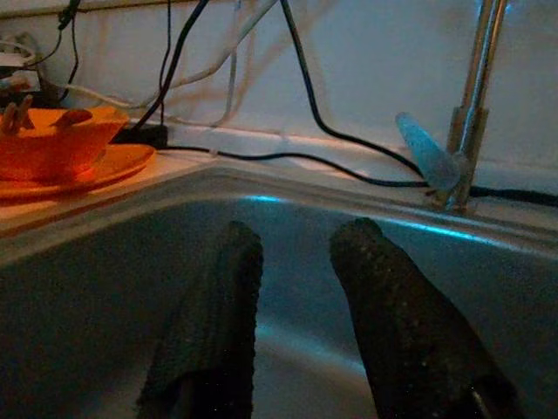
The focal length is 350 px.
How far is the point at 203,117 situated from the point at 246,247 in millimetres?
422

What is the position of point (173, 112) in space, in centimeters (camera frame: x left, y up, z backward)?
(15.1, 13.3, -50.9)

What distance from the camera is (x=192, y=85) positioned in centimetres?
46.7

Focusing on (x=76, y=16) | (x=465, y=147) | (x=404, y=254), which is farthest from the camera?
(x=76, y=16)

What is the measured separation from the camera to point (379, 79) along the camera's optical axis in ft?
1.141

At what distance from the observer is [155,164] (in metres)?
0.411

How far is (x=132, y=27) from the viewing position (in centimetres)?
48.5

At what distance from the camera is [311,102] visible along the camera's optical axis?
315 millimetres

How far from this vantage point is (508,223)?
269mm

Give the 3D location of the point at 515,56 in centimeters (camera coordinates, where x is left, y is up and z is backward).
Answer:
(-19.9, 12.3, -29.0)

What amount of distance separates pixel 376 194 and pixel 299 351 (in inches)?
6.64

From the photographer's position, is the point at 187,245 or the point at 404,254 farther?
the point at 187,245

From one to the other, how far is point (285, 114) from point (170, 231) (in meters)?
0.198

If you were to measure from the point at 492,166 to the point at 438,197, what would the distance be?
66 mm

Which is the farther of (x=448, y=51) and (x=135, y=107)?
(x=135, y=107)

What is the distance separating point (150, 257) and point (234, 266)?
0.792 ft

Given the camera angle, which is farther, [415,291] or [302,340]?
[302,340]

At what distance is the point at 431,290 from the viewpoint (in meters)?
0.069

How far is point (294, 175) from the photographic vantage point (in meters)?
0.387

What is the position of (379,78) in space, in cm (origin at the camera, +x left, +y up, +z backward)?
(-10.2, 12.4, -34.7)

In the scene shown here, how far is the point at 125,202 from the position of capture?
1.005ft

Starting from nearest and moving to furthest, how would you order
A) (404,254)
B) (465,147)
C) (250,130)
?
1. (404,254)
2. (465,147)
3. (250,130)

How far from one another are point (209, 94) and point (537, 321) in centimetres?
41.3
